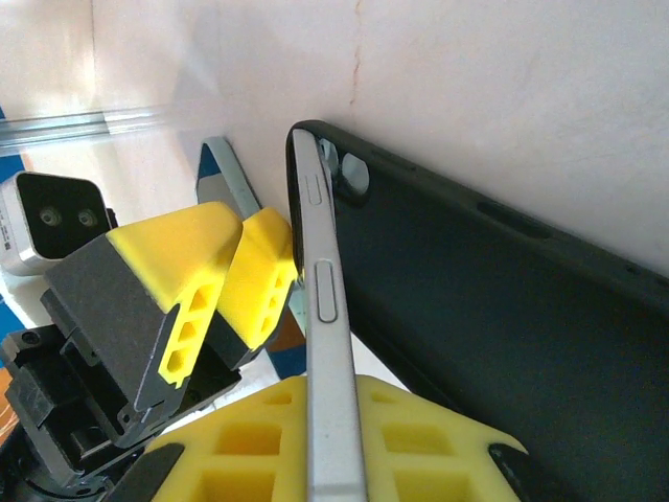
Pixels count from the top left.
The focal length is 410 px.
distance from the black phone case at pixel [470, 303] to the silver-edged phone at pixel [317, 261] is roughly 45 mm
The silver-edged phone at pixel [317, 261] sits 85 mm from the camera.
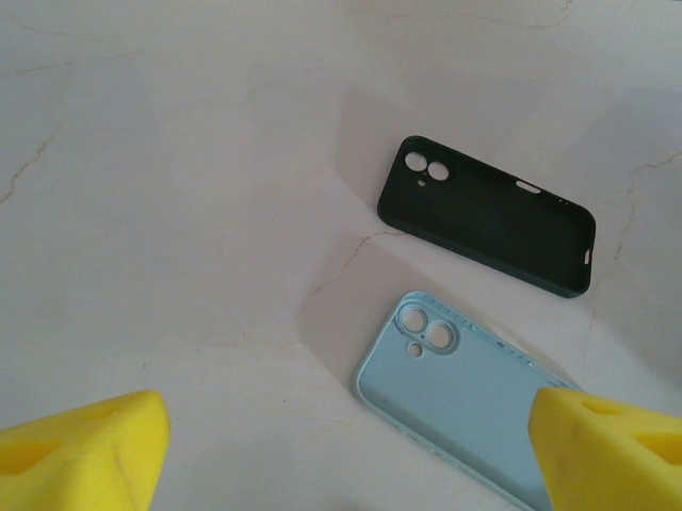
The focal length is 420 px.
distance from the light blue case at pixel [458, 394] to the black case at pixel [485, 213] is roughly 125 mm
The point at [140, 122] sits 278 mm from the camera.
